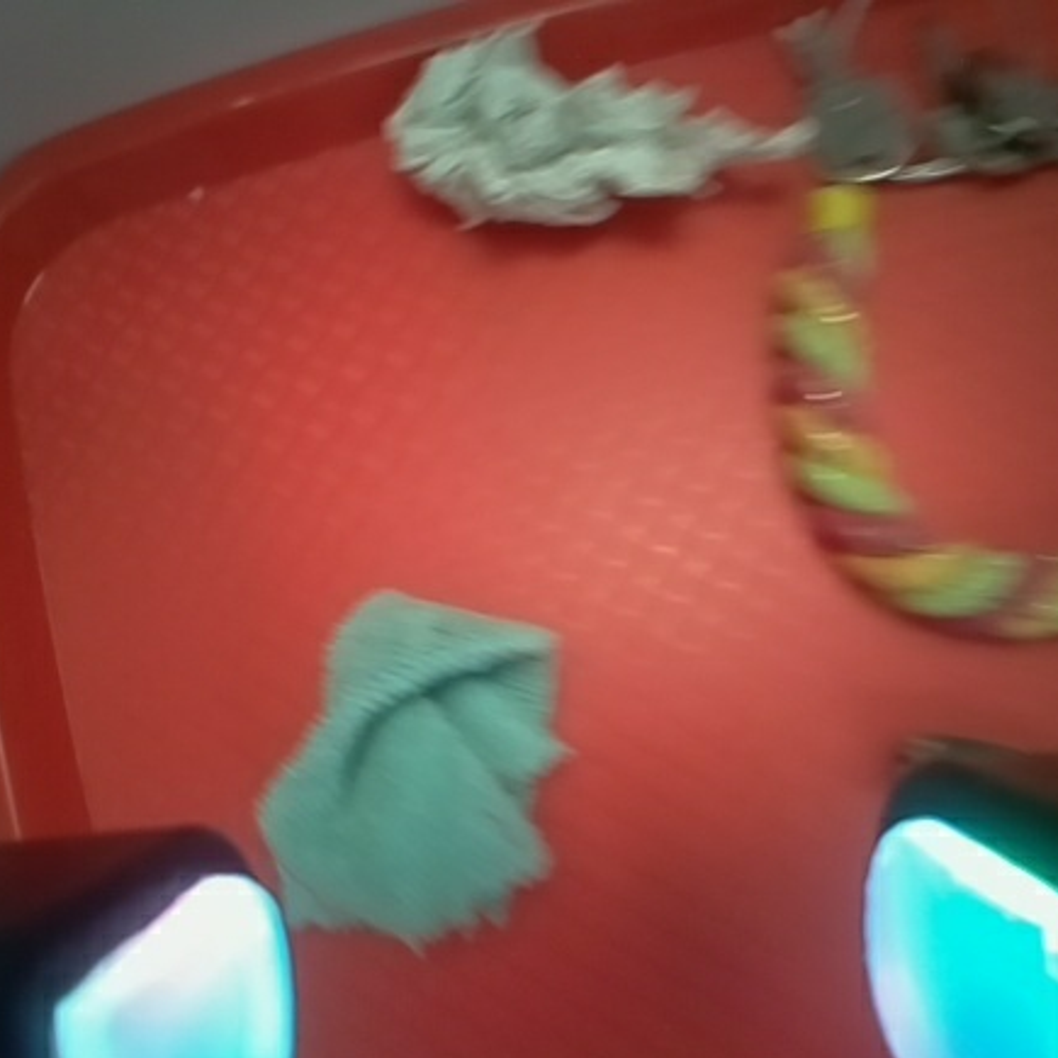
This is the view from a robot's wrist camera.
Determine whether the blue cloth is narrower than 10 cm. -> Yes.
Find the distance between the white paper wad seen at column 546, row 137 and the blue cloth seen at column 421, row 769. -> 13.0 cm.
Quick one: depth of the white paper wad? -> 16.2 cm.
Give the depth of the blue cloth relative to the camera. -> 15.3 cm.
